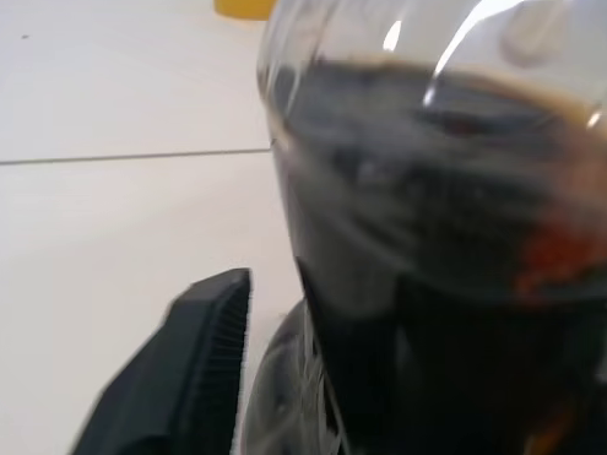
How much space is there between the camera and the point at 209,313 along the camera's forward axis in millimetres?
77

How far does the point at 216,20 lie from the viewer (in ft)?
1.51

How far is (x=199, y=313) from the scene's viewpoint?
78 millimetres

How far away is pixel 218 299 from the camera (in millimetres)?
81

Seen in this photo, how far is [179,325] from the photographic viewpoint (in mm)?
75
